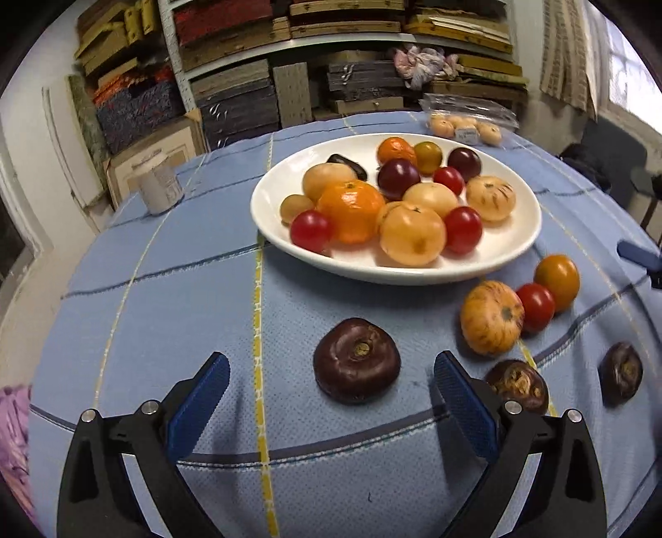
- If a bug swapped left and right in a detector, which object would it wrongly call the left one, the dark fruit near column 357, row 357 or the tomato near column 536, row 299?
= the tomato
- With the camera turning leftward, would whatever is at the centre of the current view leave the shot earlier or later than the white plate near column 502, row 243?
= later
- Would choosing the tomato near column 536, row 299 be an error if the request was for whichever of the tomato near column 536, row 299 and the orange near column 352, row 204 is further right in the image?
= no
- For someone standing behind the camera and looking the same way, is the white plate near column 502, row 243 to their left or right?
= right
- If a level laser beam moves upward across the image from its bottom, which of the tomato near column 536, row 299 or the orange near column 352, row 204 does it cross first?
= the tomato
